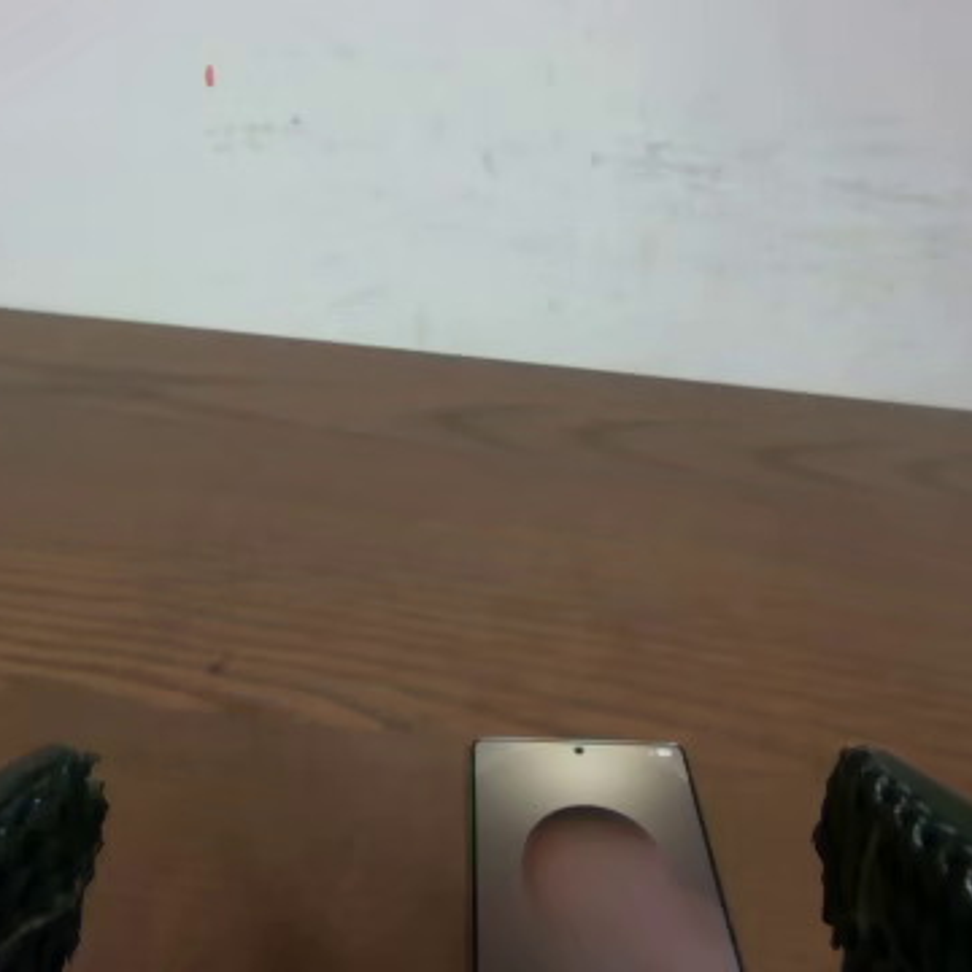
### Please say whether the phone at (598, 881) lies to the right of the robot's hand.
Yes.

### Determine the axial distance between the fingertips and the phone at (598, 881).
12.0 cm.

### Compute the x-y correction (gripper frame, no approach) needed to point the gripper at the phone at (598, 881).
4.1 cm to the right, 15.8 cm down.

